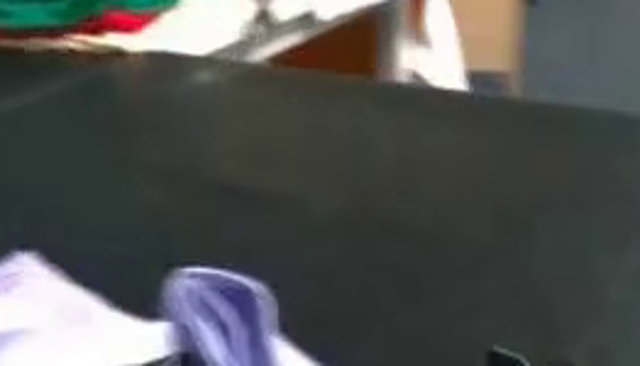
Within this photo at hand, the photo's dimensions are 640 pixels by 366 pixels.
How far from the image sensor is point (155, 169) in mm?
539

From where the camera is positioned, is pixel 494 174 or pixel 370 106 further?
pixel 370 106

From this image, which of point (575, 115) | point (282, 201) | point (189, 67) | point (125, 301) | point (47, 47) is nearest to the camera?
point (125, 301)

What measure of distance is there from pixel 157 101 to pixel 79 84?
10.8cm

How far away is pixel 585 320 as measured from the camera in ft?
1.156

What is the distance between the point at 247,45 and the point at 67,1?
0.649ft

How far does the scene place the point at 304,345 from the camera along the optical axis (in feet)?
1.166

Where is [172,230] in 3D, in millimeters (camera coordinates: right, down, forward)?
(-85, 27, 459)

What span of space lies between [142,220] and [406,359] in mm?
202

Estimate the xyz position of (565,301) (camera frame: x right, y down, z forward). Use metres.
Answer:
(0.111, 0.054, 0.367)

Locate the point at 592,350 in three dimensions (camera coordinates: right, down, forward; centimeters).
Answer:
(11.3, 6.9, 33.5)

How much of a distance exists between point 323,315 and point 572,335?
0.110 metres

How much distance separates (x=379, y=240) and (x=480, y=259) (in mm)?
55

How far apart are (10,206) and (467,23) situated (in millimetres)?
2322

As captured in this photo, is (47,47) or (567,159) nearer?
(567,159)

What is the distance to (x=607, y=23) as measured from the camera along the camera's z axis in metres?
3.508

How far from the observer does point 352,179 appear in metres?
0.496

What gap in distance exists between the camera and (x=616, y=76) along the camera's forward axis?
9.534 feet

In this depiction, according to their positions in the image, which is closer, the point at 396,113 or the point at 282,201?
the point at 282,201

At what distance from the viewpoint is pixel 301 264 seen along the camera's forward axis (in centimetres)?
41.4

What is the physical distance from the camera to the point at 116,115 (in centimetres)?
64.0

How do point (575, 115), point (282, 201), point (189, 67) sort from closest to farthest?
point (282, 201), point (575, 115), point (189, 67)

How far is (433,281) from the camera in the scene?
0.390m
